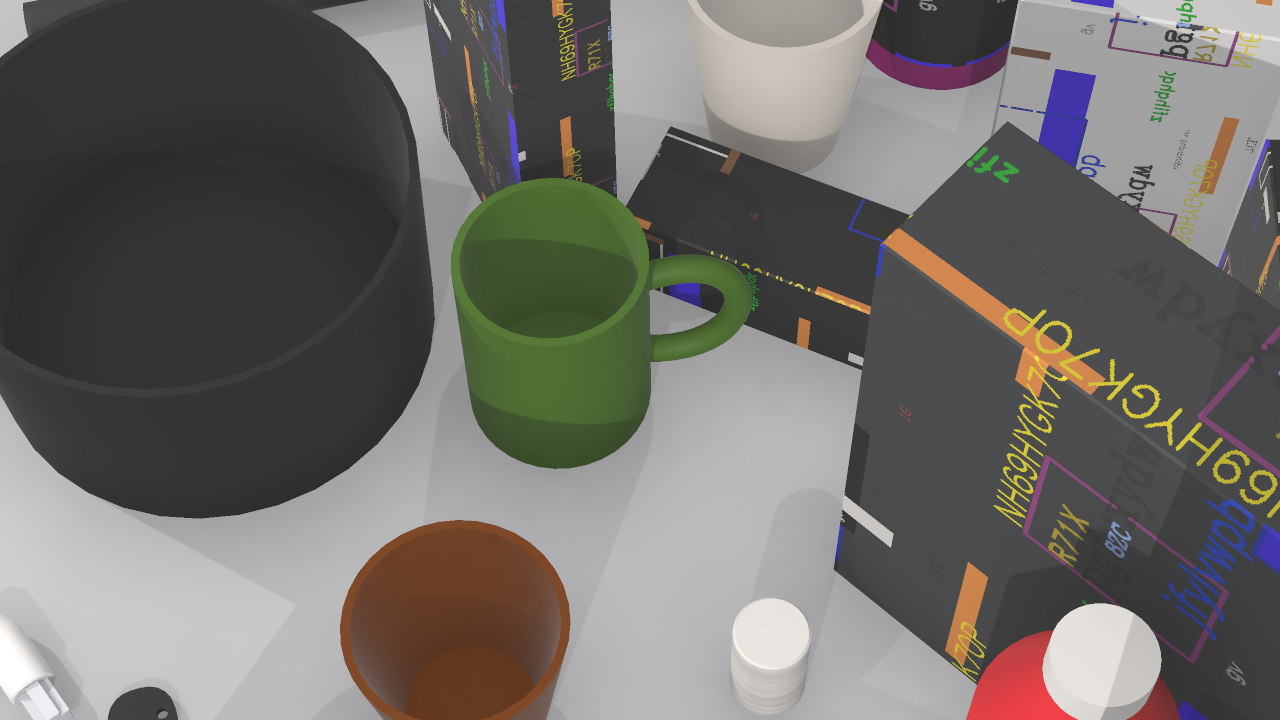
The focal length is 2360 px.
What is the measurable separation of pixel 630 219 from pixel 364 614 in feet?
0.533

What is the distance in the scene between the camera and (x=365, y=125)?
0.875 metres

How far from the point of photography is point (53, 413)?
2.615ft

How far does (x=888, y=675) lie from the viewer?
2.681 feet

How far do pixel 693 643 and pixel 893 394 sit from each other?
15.7 cm

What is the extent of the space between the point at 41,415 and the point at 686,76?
0.295 metres

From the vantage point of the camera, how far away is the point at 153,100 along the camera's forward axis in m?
0.897

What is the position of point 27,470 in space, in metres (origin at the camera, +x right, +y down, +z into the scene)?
(-0.224, 0.040, 0.861)

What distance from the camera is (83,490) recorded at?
0.857 m

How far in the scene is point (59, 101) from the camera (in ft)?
2.857

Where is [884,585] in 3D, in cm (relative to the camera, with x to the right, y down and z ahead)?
(8.4, 7.8, 81.3)

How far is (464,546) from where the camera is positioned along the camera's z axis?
2.531ft

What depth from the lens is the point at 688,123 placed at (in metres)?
0.935

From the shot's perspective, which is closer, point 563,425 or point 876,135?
point 563,425

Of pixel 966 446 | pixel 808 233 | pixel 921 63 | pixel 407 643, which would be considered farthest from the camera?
pixel 921 63

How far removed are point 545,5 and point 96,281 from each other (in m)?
0.242

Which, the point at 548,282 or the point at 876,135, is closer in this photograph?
the point at 548,282
